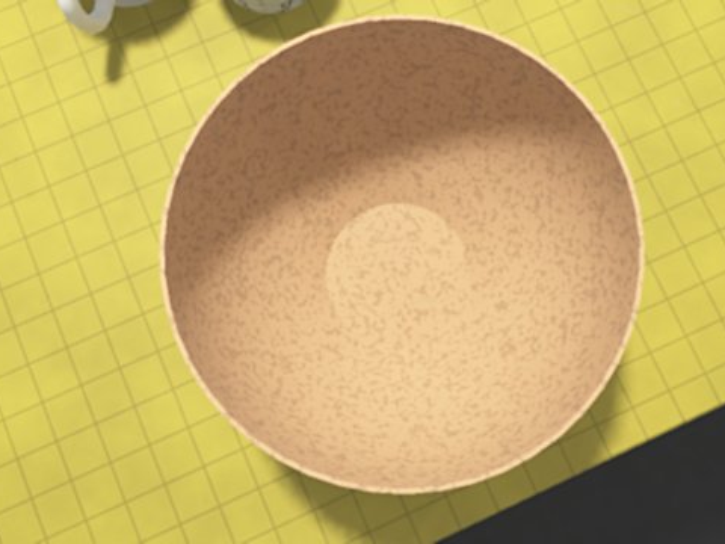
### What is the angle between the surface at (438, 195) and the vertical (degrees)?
51 degrees

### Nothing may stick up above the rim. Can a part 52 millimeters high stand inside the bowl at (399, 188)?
yes

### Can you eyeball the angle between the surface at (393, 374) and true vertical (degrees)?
50 degrees

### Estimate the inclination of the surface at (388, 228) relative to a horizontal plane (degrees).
0 degrees

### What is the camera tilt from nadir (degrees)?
8 degrees

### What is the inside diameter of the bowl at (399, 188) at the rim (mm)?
198 millimeters

